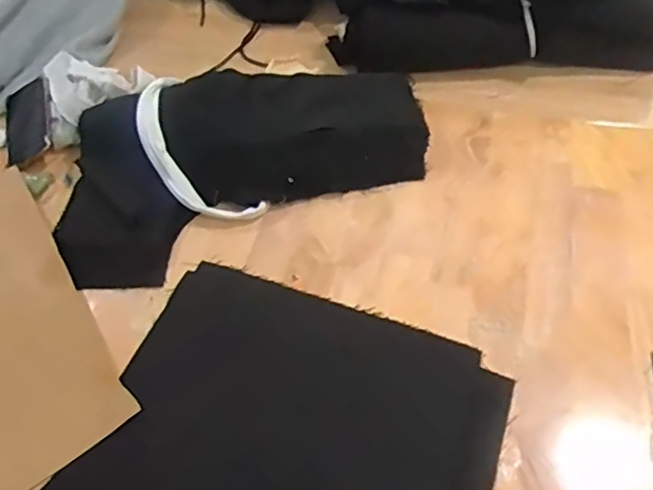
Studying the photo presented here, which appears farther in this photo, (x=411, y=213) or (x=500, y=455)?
(x=411, y=213)

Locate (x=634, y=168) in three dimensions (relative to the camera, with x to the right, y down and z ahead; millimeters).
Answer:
(373, -93, 737)

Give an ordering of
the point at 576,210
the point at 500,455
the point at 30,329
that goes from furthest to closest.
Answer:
the point at 576,210, the point at 30,329, the point at 500,455

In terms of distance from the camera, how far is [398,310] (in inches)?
24.55

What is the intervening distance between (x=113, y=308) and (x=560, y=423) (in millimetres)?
460

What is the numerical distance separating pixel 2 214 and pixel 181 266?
0.233 metres

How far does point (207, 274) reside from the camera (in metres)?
0.674

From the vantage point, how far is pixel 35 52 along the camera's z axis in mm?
940

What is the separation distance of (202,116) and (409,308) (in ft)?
1.134

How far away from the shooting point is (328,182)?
2.390 feet

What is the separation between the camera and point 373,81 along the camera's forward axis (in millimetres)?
795

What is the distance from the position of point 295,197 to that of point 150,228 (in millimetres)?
172

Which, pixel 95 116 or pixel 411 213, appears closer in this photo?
pixel 411 213

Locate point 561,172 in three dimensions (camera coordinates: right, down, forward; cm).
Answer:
(28.6, -8.8, 74.2)

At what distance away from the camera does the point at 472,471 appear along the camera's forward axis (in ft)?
1.698

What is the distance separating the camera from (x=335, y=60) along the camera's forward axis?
36.39 inches

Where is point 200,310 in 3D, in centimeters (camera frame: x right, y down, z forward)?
(-13.2, 6.9, 63.7)

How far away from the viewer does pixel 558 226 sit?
0.687m

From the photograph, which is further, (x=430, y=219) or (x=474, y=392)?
(x=430, y=219)

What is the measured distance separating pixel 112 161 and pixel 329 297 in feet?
1.085

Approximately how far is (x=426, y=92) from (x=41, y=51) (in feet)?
1.960

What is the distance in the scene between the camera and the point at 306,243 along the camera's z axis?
0.697 meters

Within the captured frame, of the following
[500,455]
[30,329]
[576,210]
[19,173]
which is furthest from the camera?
[19,173]
